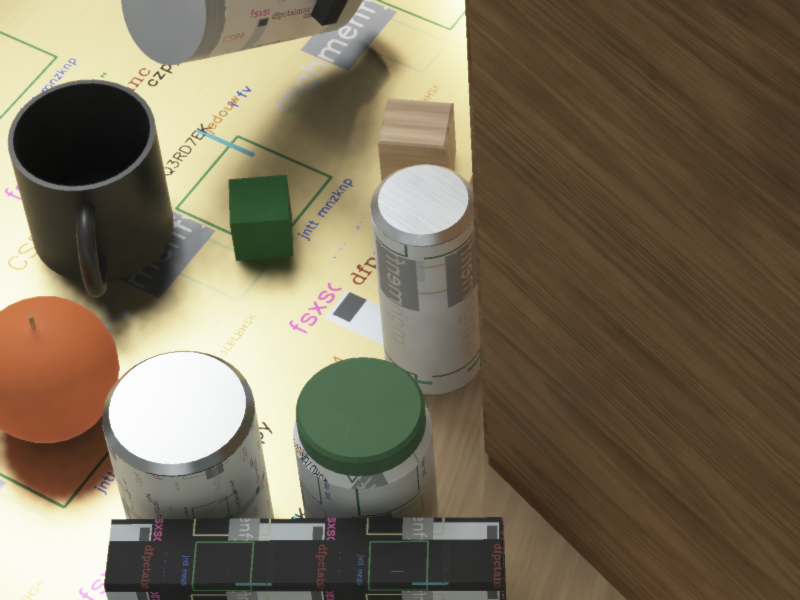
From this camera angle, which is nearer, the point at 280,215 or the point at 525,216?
the point at 525,216

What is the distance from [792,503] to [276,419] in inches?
14.52

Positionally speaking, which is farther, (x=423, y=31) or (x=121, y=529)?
(x=423, y=31)

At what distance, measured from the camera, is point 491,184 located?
111.4cm

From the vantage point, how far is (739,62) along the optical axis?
0.888 metres

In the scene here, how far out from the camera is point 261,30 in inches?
54.24

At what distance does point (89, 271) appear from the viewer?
133.0cm

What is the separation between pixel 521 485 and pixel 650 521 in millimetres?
123

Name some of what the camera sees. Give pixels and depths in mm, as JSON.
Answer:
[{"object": "mug", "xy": [84, 153], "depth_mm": 1424}, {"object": "block", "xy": [416, 135], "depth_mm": 1391}]

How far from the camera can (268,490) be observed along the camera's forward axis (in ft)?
4.129

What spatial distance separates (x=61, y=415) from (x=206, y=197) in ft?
0.644

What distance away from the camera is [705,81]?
0.914 m

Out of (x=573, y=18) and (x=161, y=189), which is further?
(x=161, y=189)

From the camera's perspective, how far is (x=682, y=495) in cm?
112.7

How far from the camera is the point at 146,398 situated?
1.207 metres

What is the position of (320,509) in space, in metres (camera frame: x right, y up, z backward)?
(-0.039, -0.102, -1.215)

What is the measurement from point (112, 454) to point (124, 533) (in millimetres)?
39

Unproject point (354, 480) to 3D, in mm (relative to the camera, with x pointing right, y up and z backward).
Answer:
(-22, -86, -1186)
